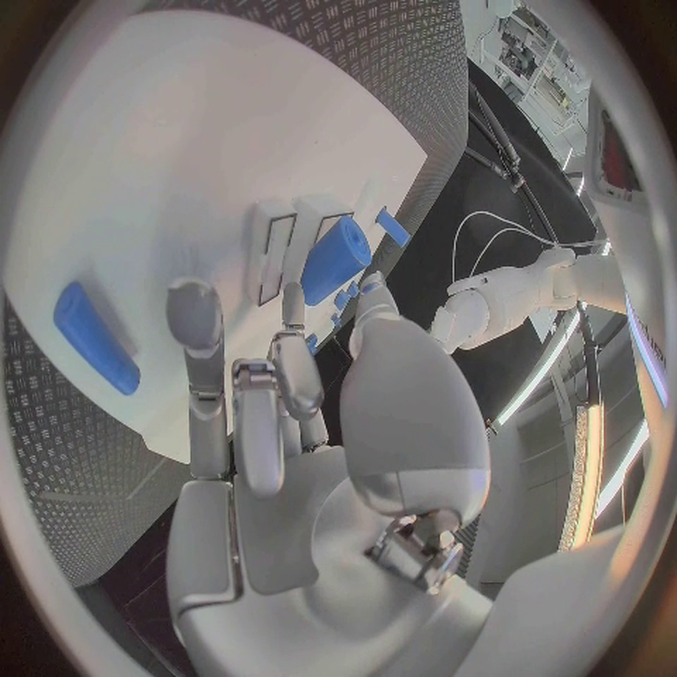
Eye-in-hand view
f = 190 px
Q: How far is the surface at column 247, row 333 from me, looking through this camera?
1: 25.6 centimetres
2: 15.5 centimetres
A: 2
Q: How far does the camera sit from the surface at column 261, row 196?
1: 15.9 centimetres
2: 8.2 centimetres
A: 2
Q: From the camera's point of view, is the surface at column 342, row 157 more than 20 centimetres away?
1: No
2: Yes
A: 1
Q: From the camera, how far is the surface at column 334, row 319?
1: 131.0 centimetres
2: 16.6 centimetres
3: 65.8 centimetres
4: 33.0 centimetres
A: 4
Q: What's the z-distance of the surface at column 326, row 233 from the camera?
1: 8.1 centimetres
2: 11.6 centimetres
3: 16.6 centimetres
4: 23.8 centimetres
A: 2
Q: Which lies at a shorter distance from the camera: the surface at column 411, row 250 or the surface at column 179, row 179?
1: the surface at column 411, row 250
2: the surface at column 179, row 179
A: 2
